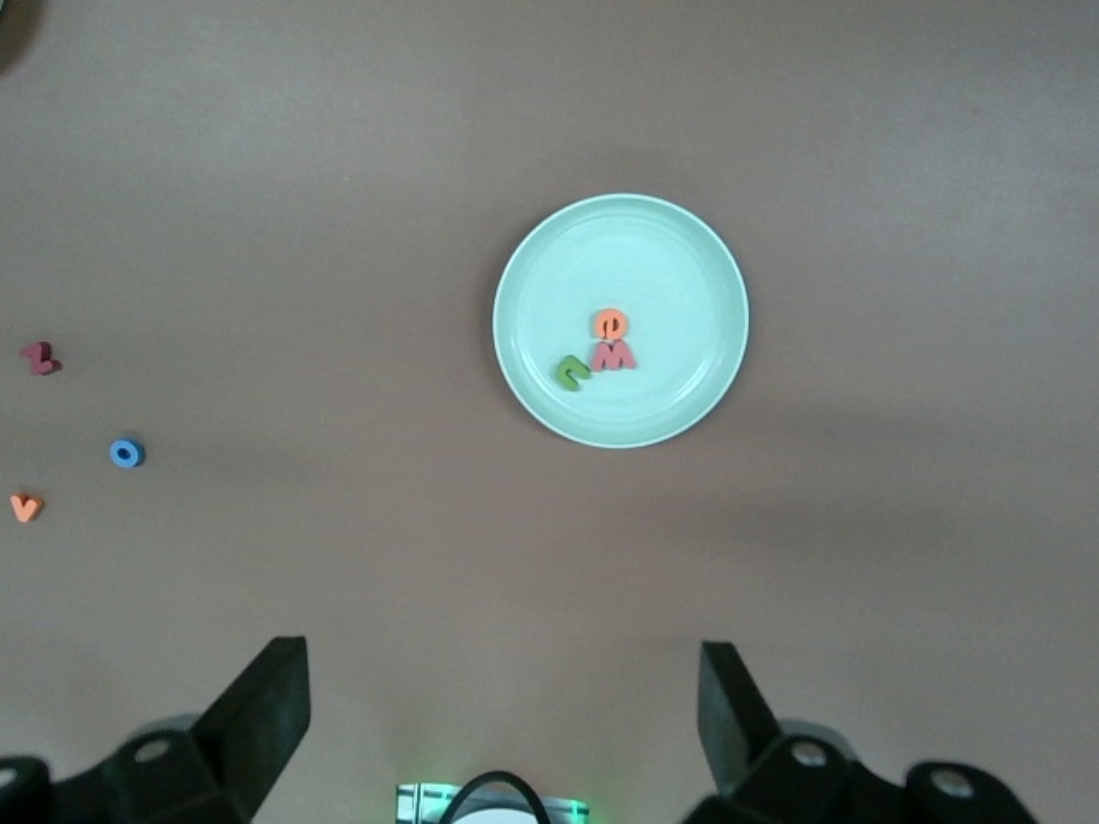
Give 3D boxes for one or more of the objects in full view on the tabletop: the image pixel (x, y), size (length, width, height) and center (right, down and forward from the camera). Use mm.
1. turquoise plate: [680, 290], [194, 194, 21], [56, -70, 533] mm

